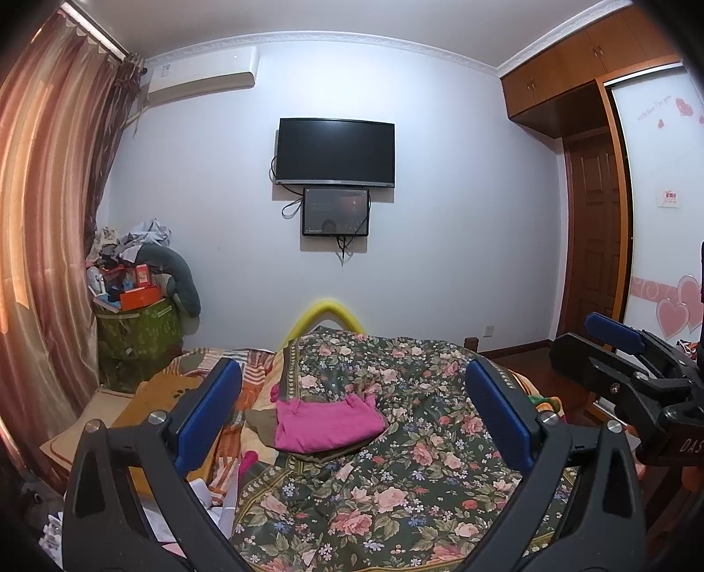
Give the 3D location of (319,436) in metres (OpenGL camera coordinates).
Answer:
(-0.076, -0.339, -0.527)

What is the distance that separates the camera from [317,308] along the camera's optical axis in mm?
1674

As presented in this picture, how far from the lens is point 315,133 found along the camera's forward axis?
1.455 meters

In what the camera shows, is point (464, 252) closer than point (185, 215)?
No

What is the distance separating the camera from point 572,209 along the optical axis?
176.8 cm

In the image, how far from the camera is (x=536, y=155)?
1.775m

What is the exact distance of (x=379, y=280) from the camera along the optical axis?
5.713 feet

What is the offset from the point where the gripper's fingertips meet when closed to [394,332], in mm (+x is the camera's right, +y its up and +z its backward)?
(281, -302, -1690)

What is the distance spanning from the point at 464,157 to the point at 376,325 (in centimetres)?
135.8

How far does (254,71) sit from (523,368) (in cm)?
293.5

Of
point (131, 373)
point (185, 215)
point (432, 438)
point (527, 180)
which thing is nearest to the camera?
point (432, 438)

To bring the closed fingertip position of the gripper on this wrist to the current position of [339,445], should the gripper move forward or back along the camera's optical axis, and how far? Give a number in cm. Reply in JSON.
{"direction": "forward", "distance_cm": 38.3}

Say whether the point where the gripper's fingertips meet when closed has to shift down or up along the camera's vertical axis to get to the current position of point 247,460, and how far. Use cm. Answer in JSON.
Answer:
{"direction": "down", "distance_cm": 32.8}

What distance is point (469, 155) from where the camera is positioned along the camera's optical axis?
1.686 meters

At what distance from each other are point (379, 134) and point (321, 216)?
0.649 metres

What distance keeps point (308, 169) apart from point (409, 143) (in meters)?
0.703

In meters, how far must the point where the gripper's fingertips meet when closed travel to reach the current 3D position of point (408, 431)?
0.500

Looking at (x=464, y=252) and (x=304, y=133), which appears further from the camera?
(x=464, y=252)

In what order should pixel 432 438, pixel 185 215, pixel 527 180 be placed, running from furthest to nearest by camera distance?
pixel 527 180 > pixel 185 215 > pixel 432 438

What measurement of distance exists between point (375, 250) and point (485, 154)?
3.758 ft

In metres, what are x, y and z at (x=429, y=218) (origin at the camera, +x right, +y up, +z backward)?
(0.505, 0.435, -1.719)

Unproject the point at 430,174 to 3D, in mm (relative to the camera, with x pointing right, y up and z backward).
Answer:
(516, 730, -1670)

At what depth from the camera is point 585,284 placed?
168.0 cm

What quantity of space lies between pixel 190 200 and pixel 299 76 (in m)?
1.108

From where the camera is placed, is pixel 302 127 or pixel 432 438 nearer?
pixel 432 438

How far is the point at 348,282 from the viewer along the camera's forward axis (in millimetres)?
1712

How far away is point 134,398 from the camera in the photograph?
0.577m
